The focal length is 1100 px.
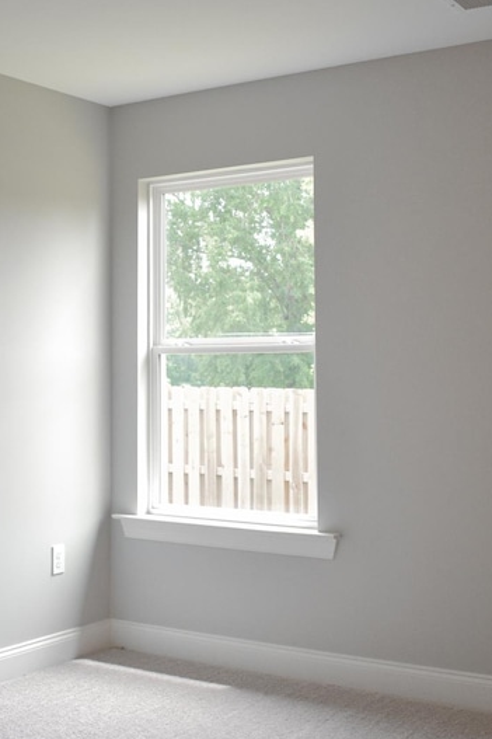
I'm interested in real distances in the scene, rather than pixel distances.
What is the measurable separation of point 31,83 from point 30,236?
0.67 meters

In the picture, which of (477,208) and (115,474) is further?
(115,474)

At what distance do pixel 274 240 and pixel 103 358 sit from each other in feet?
3.29

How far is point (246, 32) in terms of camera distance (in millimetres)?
4025

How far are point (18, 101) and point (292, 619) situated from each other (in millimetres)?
2473

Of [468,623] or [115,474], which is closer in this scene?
[468,623]

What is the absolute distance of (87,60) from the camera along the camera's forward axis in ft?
14.2

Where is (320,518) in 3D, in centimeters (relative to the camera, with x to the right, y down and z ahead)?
(30, 61, 460)

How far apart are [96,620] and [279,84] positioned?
8.35 ft

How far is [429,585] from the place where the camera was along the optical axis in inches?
171

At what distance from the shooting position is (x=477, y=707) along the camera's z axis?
4.24m

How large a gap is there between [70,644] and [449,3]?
10.2 feet

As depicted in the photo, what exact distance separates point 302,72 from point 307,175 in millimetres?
442

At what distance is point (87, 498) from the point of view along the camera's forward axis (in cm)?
505

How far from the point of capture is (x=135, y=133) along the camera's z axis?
5096 millimetres

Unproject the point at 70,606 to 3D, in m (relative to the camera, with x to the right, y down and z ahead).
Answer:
(-0.78, 1.05, 4.93)

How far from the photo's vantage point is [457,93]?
4263 millimetres

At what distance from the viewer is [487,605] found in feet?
13.9

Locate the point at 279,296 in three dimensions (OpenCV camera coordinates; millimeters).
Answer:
(146, -320, 4809)

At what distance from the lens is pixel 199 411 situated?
5.02m
